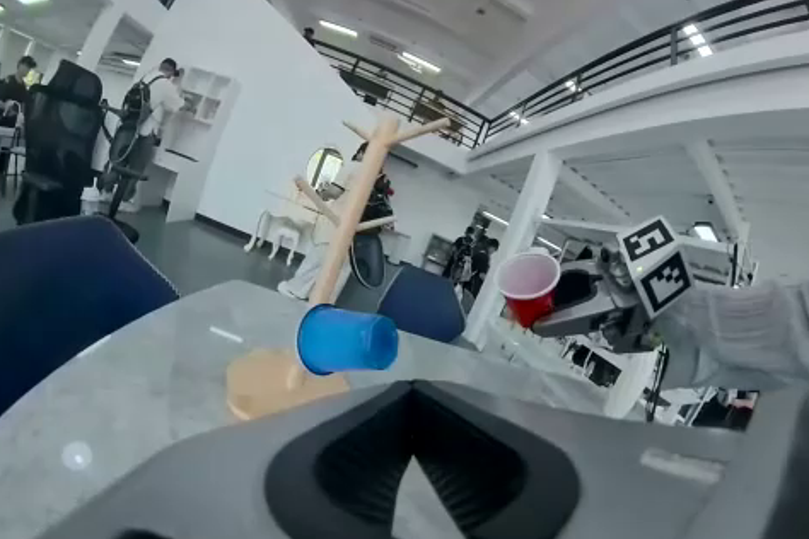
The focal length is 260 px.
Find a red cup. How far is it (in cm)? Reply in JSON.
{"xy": [528, 278], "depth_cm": 28.5}
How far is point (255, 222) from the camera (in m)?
3.095
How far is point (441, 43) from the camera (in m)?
5.812
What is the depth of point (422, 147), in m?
4.653
